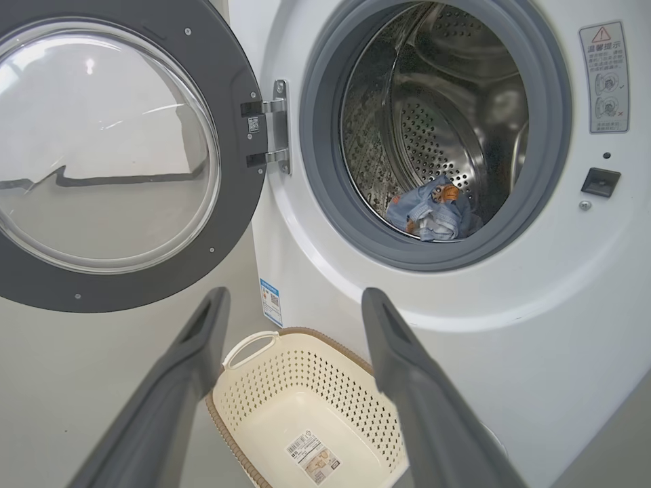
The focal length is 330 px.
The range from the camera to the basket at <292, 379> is 61.7cm.
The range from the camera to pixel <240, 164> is 47.3cm.
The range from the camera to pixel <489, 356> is 40.3cm.
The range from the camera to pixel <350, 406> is 56.1cm.
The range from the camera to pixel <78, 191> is 34.3cm.
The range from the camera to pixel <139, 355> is 67.5cm.
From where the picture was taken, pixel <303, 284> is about 60.6cm away.
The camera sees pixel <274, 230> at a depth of 60.5cm.
